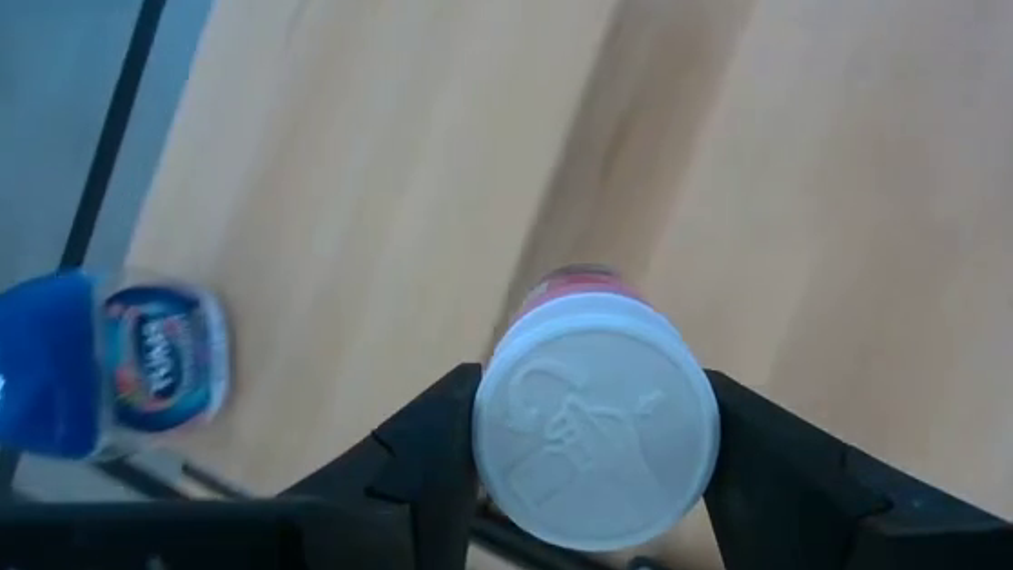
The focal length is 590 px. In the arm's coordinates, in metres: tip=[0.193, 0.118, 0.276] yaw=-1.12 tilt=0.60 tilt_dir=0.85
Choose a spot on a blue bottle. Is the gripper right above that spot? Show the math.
Blue bottle: at (91, 358)
Where the gripper would land: (596, 397)
Gap right in the image ≈ -0.191 m
Gap up in the image ≈ 0.017 m
Image right, in the arm's axes = (cos(yaw), sin(yaw)) = (cos(-1.12), sin(-1.12)) = (0.436, -0.900)
Image up, in the arm's axes = (-sin(yaw), cos(yaw)) = (0.900, 0.436)
Move = gap right · image right + gap up · image up = -0.191 · (0.436, -0.900) + 0.017 · (0.900, 0.436) = (-0.068, 0.179) m
Target = tip + move = (0.193, 0.118) + (-0.068, 0.179) = (0.125, 0.297) m
Distance to move = √((-0.068)² + 0.179²) = 0.191 m
Lined up (within 0.02 m)? 0.191 ≥ 0.02, so no
